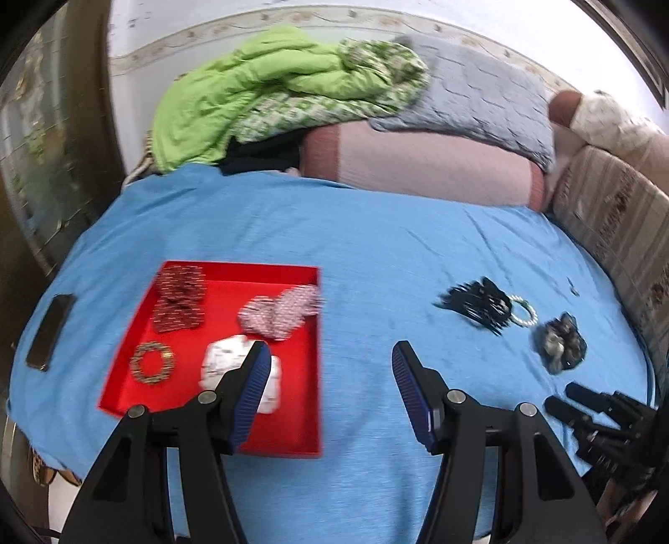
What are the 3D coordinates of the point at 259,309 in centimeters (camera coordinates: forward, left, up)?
(28.9, 8.5, -3.4)

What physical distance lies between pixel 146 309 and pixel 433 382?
13.29 inches

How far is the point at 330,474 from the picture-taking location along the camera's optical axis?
0.612 ft

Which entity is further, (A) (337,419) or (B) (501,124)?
(B) (501,124)

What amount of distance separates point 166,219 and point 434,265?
1.791 feet

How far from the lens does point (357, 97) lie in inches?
21.43

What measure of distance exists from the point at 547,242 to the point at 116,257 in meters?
1.017

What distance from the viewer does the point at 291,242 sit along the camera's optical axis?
437mm

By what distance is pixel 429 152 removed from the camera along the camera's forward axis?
59.9 centimetres

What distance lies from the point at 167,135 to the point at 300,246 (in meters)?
0.590

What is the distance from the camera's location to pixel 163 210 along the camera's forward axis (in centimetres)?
48.1

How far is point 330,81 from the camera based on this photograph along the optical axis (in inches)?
20.61

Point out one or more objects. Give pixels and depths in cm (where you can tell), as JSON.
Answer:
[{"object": "black phone", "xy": [50, 331]}, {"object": "small brown bead ring", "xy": [151, 361]}, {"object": "red tray", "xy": [292, 376], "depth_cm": 25.8}, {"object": "dark red dotted scrunchie", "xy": [179, 304], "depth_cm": 27.6}, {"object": "grey pillow", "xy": [480, 101], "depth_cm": 52.2}, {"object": "green blanket", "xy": [259, 87], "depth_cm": 55.2}]

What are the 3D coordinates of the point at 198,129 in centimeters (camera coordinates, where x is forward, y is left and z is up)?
(54.6, 36.8, 41.0)

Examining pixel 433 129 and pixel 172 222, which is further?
pixel 433 129

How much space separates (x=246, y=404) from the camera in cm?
7.9

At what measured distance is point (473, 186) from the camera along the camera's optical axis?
0.632m

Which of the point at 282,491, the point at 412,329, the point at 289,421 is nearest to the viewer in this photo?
the point at 282,491
